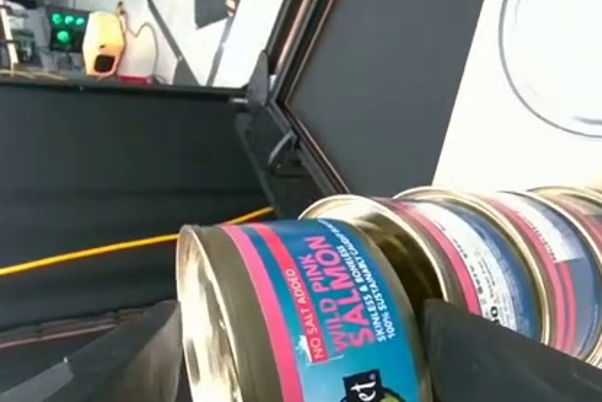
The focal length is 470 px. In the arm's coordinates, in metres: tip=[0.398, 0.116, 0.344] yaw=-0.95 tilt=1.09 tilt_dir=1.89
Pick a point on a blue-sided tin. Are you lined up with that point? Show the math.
Blue-sided tin: pixel (576, 292)
Where the gripper would land, going straight down: (306, 327)
Offset right in the picture ≈ 0.011 m
Offset up in the picture ≈ 0.002 m
Picture right, in the arm's axes = (cos(yaw), sin(yaw)) = (cos(-0.95), sin(-0.95)) = (0.582, -0.813)
Picture up, in the arm's axes = (-sin(yaw), cos(yaw)) = (0.813, 0.582)
Move = offset right × picture right + offset up × picture up = 0.011 × (0.582, -0.813) + 0.002 × (0.813, 0.582) = (0.008, -0.008) m
Target = tip + move = (0.398, 0.116) + (0.008, -0.008) = (0.406, 0.108) m
Distance to move = √(0.008² + (-0.008)²) = 0.011 m
Lined up (within 0.02 m)? 0.011 < 0.02, so yes
